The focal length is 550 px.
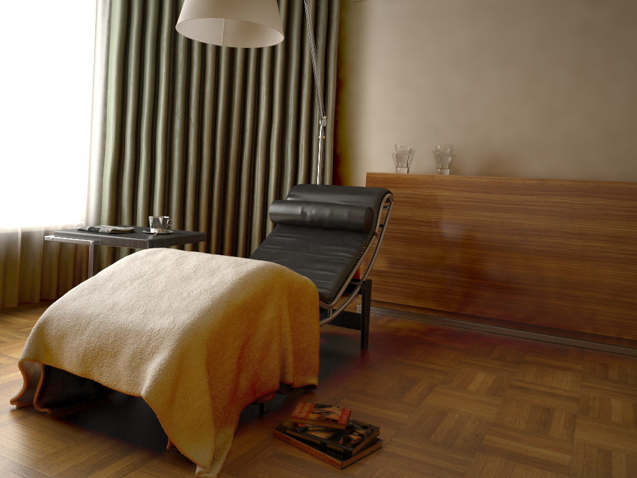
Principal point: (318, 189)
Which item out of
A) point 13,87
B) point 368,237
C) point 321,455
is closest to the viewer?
point 321,455

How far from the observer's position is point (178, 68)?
140 inches

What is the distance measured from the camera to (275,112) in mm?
3790

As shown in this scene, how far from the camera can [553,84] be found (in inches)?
135

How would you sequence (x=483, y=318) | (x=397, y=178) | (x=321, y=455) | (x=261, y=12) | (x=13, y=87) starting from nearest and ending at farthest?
(x=321, y=455) < (x=261, y=12) < (x=13, y=87) < (x=483, y=318) < (x=397, y=178)

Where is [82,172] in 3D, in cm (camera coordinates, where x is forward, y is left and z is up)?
(342, 147, 10)

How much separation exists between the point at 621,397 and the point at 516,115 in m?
1.85

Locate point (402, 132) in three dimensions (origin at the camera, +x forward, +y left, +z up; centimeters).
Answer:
(388, -60, 40)

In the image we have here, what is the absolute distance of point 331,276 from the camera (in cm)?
253

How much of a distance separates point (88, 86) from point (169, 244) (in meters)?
1.45

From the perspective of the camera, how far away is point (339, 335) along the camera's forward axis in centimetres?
294

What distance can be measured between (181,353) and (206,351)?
0.28 ft

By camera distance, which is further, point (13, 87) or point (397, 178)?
point (397, 178)

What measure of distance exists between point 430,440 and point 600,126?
237 centimetres

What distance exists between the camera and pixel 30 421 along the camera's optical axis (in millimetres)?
1740

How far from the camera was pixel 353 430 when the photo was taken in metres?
1.71

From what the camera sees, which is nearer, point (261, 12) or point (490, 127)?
point (261, 12)

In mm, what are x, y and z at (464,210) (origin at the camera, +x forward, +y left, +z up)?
(3240, -860, -125)

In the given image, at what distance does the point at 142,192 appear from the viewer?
3494 mm

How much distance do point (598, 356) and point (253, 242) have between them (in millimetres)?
2188

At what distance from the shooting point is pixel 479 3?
3.65 meters

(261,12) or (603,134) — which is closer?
(261,12)

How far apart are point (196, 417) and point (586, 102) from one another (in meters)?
2.93
